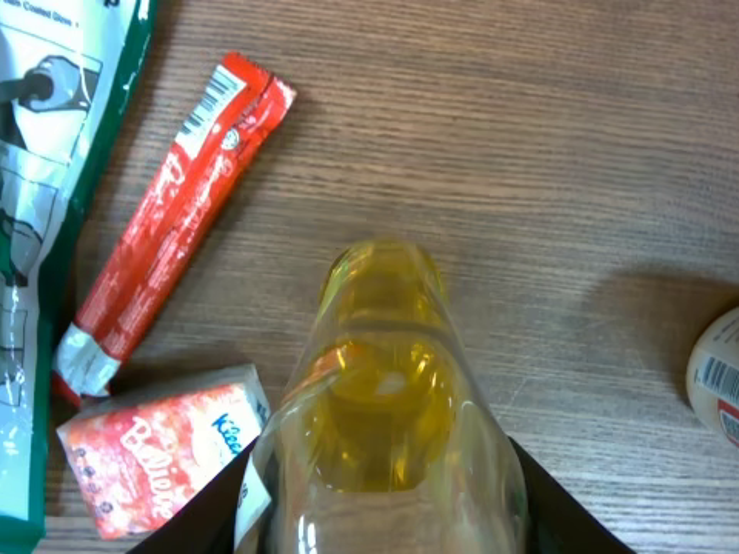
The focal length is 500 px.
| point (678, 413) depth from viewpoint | 22.7 centimetres |
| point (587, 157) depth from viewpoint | 20.3 centimetres |
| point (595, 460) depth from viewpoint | 23.1 centimetres |
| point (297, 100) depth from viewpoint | 19.5 centimetres |
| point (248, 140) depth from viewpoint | 18.3 centimetres |
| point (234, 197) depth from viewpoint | 20.2 centimetres |
